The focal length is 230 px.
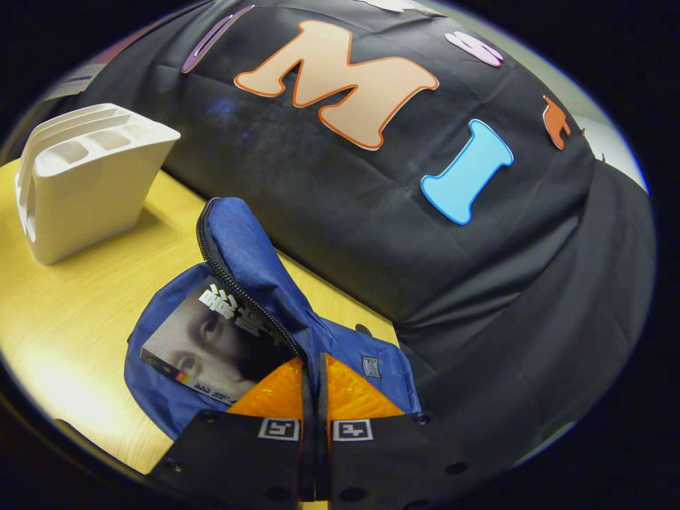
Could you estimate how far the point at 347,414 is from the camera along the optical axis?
0.237ft

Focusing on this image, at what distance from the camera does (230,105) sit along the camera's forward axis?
0.374 m

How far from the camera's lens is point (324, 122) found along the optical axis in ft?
1.329

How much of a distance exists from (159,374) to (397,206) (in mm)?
523

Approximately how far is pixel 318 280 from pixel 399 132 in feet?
1.467

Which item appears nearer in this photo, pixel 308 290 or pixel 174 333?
pixel 174 333

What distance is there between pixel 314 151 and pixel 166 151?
0.303 meters

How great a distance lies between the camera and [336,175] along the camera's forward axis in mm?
465

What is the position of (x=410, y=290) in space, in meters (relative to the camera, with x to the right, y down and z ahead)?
(0.196, 0.110, 0.597)

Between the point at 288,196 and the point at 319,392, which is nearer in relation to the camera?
the point at 319,392

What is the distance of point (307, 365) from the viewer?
0.111 meters

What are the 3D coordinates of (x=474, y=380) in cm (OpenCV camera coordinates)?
(49.8, 49.9, 58.6)

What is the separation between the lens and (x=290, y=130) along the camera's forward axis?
0.415 meters

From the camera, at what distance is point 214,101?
36.3cm

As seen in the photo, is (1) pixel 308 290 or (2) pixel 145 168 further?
(1) pixel 308 290

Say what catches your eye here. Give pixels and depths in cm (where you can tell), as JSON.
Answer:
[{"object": "white bookshelf", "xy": [84, 177]}, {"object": "schoolbag", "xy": [162, 397], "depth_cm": 10.1}]

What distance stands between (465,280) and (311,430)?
634 mm

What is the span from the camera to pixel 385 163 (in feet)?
1.470
